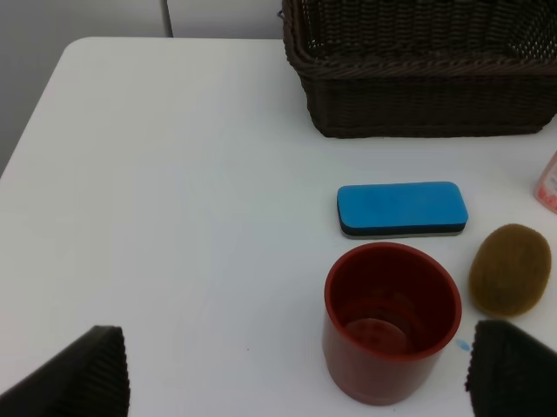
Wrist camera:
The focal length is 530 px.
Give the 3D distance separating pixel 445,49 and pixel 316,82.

Best guess: 25.6 cm.

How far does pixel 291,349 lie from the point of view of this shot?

40.9 cm from the camera.

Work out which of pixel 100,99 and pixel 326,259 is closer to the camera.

Pixel 326,259 is in front.

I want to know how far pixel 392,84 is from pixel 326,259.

17.8 cm

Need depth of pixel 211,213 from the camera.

Estimated at 49.7 cm.

